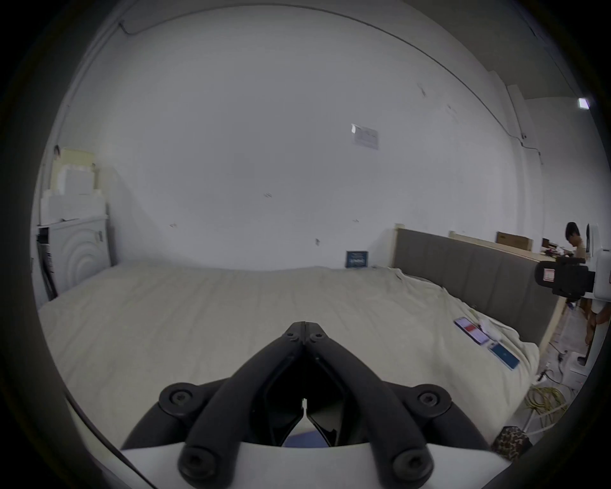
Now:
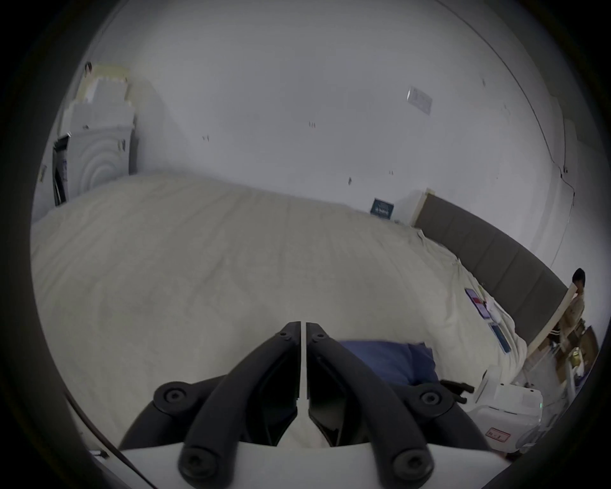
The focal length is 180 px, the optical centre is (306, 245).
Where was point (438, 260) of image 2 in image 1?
[420, 299]
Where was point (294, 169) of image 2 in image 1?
[261, 243]
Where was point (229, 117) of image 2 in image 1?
[191, 203]
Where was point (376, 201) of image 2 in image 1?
[349, 253]
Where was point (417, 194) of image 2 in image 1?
[388, 233]
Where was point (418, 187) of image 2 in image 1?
[387, 226]
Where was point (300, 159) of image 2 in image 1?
[265, 233]
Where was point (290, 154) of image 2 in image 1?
[254, 230]
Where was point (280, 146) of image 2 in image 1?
[243, 224]
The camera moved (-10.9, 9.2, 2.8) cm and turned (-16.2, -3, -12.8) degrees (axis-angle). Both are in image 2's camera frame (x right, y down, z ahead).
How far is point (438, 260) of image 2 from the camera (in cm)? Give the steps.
Same point in image 1: (420, 299)
Lens distortion: too large to triangulate
Estimated depth ≈ 72.2 cm
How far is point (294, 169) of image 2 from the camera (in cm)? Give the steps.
Same point in image 1: (261, 243)
Lens distortion: small
Corrected for the turn = (261, 243) rotated by (16.2, 3, 12.8) degrees = (276, 182)
Disparity in x = 276 − 294 = -18 px
Pixels from centre = 276 − 306 = -30 px
Depth = (focal length × move right − pixels from centre × move ahead) ÷ disparity = (180 × (-10.9) − (-30) × 2.8) ÷ (-18) = (-1962 − (-84)) ÷ (-18) = -1878 ÷ (-18) = 104.3 cm
